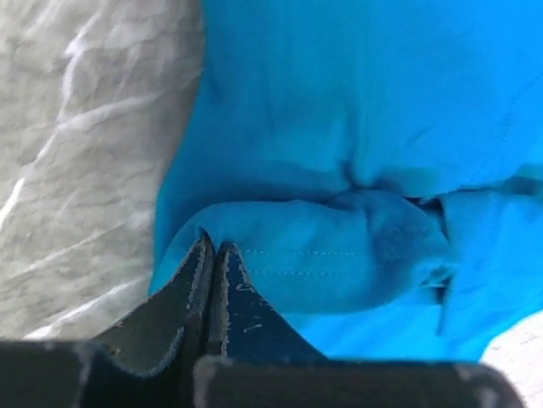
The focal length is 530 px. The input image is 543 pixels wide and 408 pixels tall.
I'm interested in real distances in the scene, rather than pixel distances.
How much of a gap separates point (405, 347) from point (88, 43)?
0.210 m

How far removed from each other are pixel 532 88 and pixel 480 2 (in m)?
0.053

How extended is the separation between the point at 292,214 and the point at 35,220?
0.272 feet

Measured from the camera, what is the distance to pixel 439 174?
0.693 feet

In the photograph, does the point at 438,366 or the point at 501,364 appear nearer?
the point at 438,366

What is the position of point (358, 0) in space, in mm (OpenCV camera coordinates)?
(26, -60, 156)

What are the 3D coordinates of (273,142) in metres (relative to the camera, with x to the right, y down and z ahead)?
(0.000, -0.020, 0.172)

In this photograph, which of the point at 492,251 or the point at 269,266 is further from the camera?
the point at 492,251

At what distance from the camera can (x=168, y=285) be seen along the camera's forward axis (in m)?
0.107

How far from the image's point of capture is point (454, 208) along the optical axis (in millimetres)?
215

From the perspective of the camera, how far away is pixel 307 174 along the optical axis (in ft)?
0.609

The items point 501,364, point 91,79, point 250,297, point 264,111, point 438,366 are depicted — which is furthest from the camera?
point 501,364

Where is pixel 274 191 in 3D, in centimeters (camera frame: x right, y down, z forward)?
(0.1, -0.4, 18.5)

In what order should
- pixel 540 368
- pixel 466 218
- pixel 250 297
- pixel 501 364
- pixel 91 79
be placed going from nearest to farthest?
1. pixel 250 297
2. pixel 91 79
3. pixel 466 218
4. pixel 501 364
5. pixel 540 368

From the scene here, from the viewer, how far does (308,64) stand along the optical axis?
162 mm

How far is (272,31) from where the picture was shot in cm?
15.2

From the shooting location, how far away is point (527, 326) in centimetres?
37.7

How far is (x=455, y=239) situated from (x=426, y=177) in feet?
0.091

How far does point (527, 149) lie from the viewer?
0.229m

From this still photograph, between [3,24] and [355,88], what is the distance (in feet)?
0.346

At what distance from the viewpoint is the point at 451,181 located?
0.216m

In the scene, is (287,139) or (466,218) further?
(466,218)

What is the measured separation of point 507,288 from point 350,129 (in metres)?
0.116
